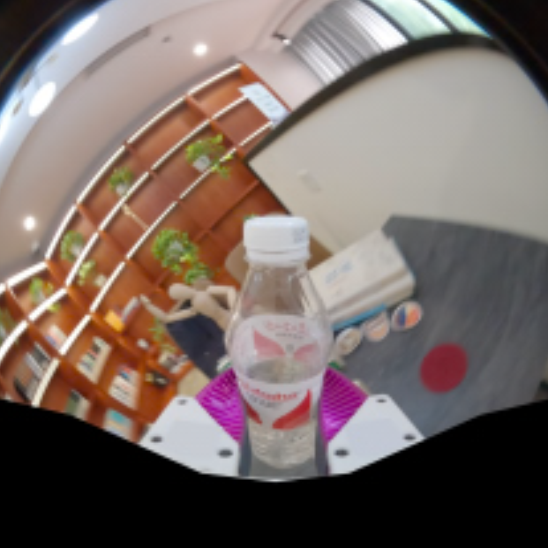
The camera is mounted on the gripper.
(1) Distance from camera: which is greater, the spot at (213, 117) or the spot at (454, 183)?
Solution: the spot at (213, 117)
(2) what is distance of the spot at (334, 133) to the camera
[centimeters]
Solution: approximately 54.8 cm
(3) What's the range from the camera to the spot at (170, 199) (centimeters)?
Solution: approximately 215.1 cm
